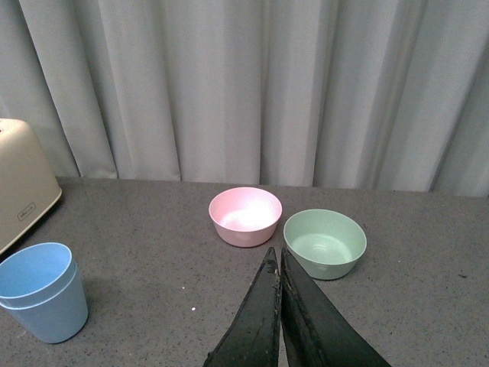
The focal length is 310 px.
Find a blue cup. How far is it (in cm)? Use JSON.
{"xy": [43, 267], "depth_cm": 35.5}
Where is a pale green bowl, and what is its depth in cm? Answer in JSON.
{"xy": [326, 241], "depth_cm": 49.7}
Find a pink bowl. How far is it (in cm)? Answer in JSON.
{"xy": [245, 214], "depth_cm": 56.0}
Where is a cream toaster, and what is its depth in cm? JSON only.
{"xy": [29, 187], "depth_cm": 51.5}
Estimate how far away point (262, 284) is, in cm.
8.0
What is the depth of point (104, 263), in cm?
46.5
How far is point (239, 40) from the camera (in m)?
0.496
